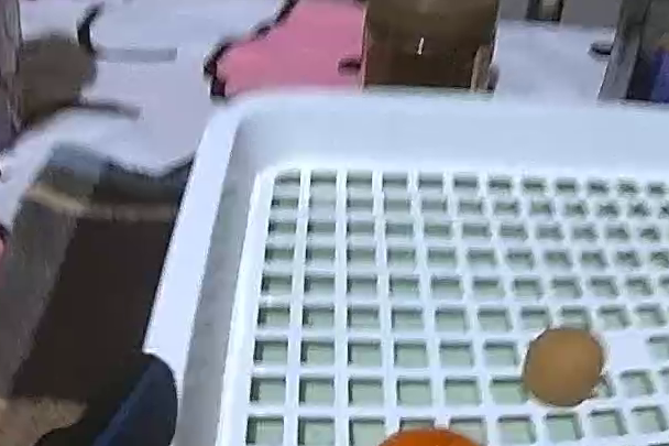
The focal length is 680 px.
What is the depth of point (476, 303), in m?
0.244
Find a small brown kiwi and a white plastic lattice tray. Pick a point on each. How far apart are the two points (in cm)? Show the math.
Small brown kiwi: pixel (563, 368), depth ~ 20.1 cm
White plastic lattice tray: pixel (222, 184), depth ~ 24.7 cm
Difference across the image ~ 13.2 cm
Depth difference = 24.7 - 20.1 = 4.6 cm
Straight-line distance = sqrt(difference across the image**2 + depth difference**2) = sqrt(13.2**2 + 4.6**2) = 14.0 cm
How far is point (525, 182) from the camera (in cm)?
30.6
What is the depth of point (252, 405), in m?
0.197
